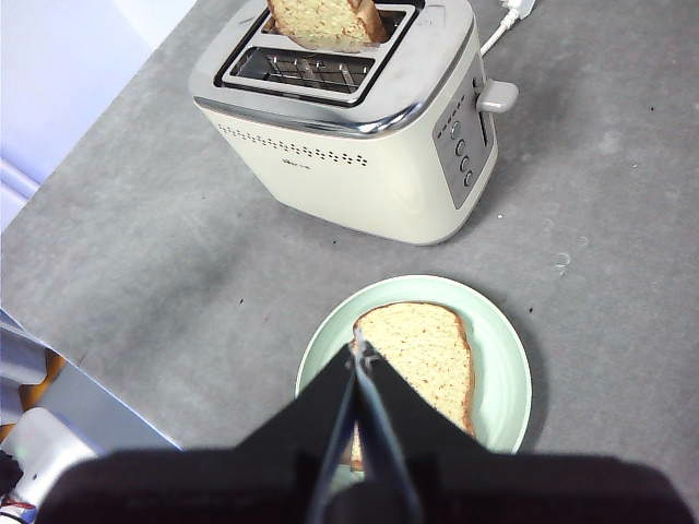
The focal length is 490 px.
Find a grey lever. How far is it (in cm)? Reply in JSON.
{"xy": [498, 95], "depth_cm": 39.6}
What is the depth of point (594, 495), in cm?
5.4
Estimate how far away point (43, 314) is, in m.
0.654
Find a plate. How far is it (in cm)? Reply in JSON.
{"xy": [500, 408], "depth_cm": 39.4}
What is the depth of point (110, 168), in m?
0.767
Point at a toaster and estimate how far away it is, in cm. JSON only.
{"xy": [369, 139], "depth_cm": 35.8}
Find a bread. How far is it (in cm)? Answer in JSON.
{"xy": [321, 24], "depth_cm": 42.7}
